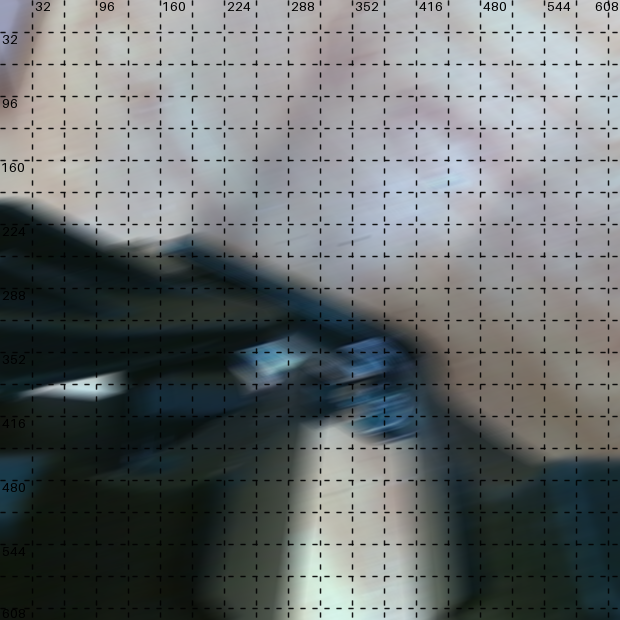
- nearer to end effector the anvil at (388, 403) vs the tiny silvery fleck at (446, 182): The anvil.
